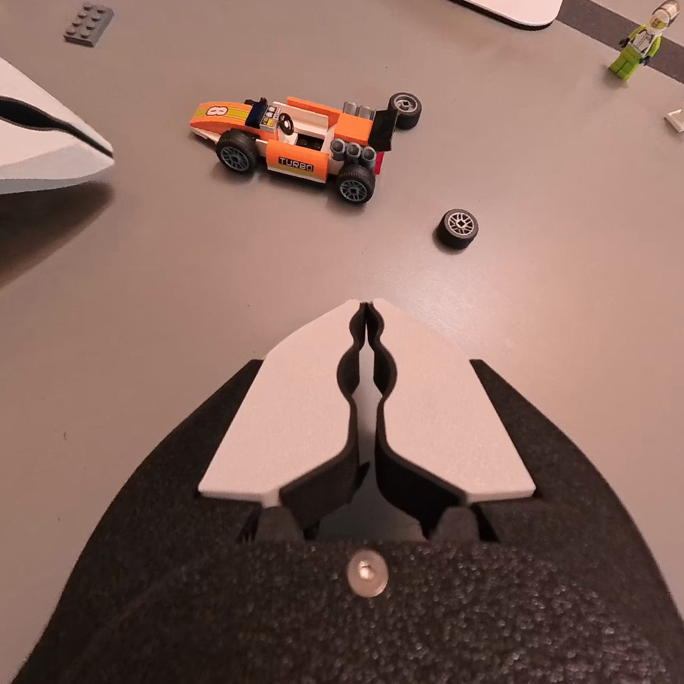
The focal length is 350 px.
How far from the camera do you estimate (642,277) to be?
0.629 ft

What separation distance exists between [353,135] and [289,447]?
165 millimetres

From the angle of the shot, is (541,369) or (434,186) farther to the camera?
(434,186)

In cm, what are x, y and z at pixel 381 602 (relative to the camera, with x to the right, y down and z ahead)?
(0.6, 3.5, 4.8)

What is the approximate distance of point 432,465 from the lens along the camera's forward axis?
0.068 metres

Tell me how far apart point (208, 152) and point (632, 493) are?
0.277 metres

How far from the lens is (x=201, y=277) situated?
176mm

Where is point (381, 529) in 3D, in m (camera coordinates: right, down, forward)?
(0.017, 0.077, 0.147)

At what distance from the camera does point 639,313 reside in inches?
7.25

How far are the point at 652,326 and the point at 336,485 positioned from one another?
209mm

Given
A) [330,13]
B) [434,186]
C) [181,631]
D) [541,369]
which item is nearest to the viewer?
[181,631]

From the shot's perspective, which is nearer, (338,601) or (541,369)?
(338,601)

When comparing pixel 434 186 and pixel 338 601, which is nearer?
pixel 338 601

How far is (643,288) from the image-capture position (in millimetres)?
189

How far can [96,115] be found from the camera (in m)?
0.201

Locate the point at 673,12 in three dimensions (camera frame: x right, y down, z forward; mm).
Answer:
(218, -216, 204)

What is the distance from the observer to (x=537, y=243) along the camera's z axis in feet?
0.636

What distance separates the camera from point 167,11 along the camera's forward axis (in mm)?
230

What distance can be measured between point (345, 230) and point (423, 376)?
123 mm

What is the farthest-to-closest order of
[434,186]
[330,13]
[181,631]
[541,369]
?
[330,13] > [434,186] > [541,369] > [181,631]

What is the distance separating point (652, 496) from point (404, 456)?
16.6 centimetres

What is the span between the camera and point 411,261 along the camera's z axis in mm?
186

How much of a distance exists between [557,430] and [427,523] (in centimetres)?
3.4
